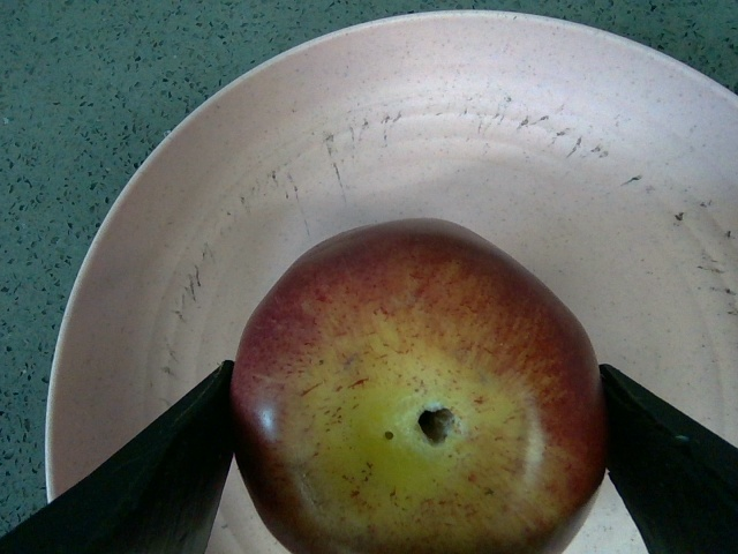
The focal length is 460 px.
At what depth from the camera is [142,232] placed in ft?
0.477

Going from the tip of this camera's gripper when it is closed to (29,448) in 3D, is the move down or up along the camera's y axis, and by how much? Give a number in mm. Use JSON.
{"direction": "down", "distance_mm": 34}

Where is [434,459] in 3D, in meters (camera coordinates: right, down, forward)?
(0.010, 0.028, 0.073)

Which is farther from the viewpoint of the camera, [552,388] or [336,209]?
[336,209]

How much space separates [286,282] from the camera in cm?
8.9

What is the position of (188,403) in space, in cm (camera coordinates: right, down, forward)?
(-3.2, 2.2, 8.3)

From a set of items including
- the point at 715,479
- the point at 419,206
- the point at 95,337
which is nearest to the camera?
the point at 715,479

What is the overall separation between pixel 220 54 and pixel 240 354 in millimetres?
152

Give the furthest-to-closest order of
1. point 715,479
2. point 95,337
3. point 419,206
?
point 419,206, point 95,337, point 715,479

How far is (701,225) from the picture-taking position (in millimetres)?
141

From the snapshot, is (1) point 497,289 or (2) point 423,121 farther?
(2) point 423,121

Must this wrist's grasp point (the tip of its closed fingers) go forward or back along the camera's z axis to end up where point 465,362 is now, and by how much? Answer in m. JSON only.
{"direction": "back", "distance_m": 0.029}

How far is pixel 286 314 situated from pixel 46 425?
89mm

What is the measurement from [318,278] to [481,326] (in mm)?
30

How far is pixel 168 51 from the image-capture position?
192mm

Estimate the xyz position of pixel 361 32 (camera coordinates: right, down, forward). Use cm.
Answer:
(-0.2, -8.2, 15.0)

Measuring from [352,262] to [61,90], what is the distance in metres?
0.184

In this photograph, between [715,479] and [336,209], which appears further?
[336,209]

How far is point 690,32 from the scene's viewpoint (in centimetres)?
17.2

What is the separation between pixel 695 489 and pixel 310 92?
5.81 inches

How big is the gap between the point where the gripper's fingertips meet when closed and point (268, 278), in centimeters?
7.2

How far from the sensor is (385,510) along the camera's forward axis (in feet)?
0.237

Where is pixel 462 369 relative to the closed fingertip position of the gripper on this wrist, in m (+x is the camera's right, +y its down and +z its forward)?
(0.006, -0.008, -0.029)

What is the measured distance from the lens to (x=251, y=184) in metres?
0.159

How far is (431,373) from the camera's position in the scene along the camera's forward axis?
7.3cm

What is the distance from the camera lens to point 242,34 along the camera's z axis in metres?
0.191

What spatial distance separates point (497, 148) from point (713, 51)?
0.302 ft
